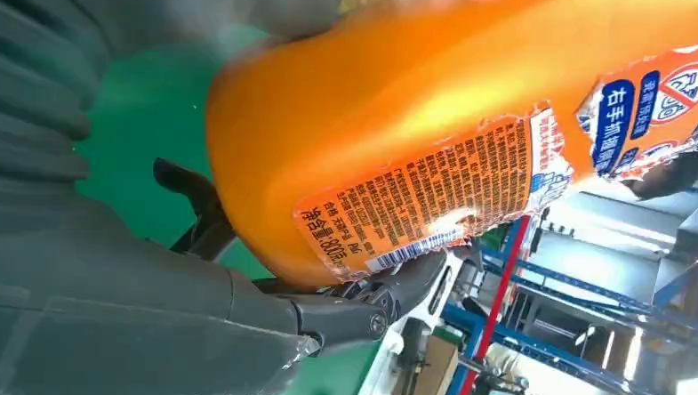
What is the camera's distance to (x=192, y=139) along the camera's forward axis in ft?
0.969

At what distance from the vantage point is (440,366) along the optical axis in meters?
1.097

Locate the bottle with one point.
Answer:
(437, 103)

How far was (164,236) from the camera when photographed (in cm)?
30.0

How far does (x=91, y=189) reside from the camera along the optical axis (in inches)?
9.53
